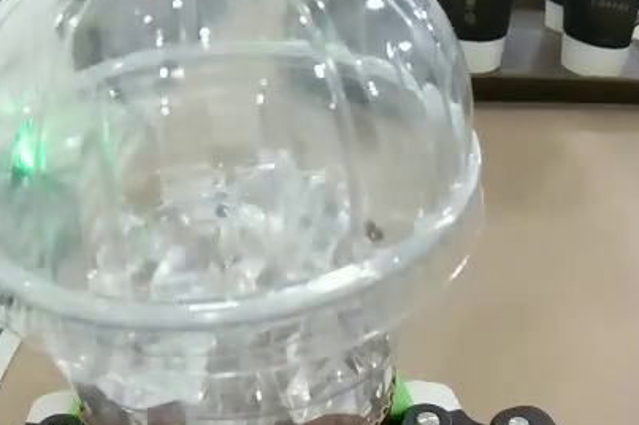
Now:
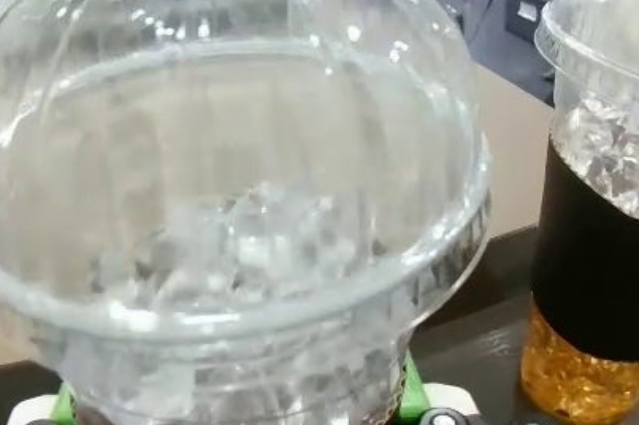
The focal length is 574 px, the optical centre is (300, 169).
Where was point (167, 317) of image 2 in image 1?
moved
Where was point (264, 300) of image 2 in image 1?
moved
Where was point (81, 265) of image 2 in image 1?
moved
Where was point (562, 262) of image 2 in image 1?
out of view
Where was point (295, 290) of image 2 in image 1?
moved
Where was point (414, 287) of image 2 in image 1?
moved
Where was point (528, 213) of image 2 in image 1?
out of view
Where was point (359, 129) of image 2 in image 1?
moved
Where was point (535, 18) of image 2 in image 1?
out of view
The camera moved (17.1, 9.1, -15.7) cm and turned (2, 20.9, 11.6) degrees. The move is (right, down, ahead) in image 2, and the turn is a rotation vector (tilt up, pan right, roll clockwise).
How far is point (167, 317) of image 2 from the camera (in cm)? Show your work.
Match in image 1: it moved, so can't triangulate
Estimated depth ≈ 7.3 cm
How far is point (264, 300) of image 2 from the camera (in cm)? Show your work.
Match in image 1: it moved, so can't triangulate
Estimated depth ≈ 7.6 cm
